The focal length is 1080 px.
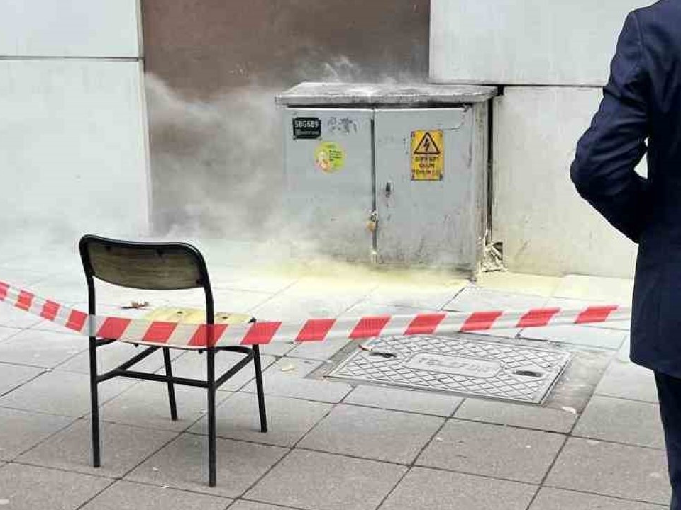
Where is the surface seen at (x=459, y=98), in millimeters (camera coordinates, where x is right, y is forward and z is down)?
(803, 7340, -1058)

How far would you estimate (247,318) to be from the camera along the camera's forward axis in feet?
15.5

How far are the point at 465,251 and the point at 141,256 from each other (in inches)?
144

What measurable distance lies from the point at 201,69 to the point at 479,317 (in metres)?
4.04

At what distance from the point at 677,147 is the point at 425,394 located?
2746mm

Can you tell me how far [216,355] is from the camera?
6158mm

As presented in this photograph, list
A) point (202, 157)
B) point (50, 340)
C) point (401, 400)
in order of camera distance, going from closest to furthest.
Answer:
point (401, 400) < point (50, 340) < point (202, 157)

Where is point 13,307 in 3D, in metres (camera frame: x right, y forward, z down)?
(-2.16, 7.11, 0.34)

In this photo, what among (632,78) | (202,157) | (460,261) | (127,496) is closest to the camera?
(632,78)

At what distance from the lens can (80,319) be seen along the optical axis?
5.53 meters

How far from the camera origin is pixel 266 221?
28.8 ft

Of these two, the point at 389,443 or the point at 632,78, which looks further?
the point at 389,443

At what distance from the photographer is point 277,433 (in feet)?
16.4

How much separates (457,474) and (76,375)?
232 centimetres

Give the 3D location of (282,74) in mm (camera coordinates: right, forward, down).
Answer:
(-454, 8492, -1418)

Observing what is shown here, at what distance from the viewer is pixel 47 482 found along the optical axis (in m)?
4.51

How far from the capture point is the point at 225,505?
4.30 m

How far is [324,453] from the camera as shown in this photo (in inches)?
187

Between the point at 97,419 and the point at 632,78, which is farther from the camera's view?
the point at 97,419

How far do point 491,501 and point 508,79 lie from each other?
162 inches

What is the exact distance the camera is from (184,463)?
4.69 metres

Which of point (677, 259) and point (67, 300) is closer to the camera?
point (677, 259)

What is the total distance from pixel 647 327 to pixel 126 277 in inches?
86.4
